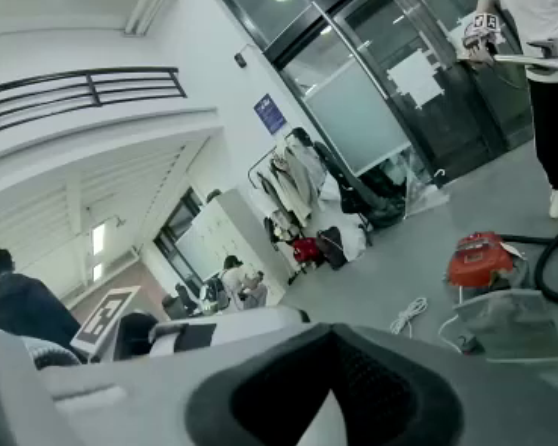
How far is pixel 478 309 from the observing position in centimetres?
49.7

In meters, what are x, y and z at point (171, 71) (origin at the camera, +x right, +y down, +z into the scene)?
(-1.805, -2.334, 3.176)

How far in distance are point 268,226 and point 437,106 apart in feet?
8.452

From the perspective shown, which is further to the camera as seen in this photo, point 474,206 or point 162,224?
point 162,224

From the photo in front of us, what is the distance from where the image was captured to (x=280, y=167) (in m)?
2.666

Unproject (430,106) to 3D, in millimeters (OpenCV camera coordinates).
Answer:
(1671, -1346, 2033)

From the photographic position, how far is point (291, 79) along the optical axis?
2.827 metres

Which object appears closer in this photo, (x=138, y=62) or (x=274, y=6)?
(x=274, y=6)

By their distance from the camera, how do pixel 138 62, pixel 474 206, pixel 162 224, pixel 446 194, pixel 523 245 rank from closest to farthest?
pixel 523 245
pixel 474 206
pixel 446 194
pixel 138 62
pixel 162 224

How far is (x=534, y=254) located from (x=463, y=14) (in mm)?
2659

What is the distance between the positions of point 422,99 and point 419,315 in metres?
2.343

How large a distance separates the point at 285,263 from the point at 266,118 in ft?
6.863

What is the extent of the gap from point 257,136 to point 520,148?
326.2 cm

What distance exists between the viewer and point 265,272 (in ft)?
11.297

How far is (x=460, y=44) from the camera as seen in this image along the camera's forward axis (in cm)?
154.5

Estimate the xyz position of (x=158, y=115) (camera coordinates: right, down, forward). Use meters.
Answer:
(-1.562, -1.304, 2.644)

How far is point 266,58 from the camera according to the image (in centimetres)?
275.1

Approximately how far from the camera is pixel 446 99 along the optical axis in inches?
74.56

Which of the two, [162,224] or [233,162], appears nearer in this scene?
[233,162]

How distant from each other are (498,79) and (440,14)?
3.253 ft

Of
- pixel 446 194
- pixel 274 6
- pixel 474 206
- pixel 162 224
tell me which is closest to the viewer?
pixel 474 206

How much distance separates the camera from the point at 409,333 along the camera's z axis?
1.046 metres

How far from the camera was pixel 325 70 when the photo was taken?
2.526 m
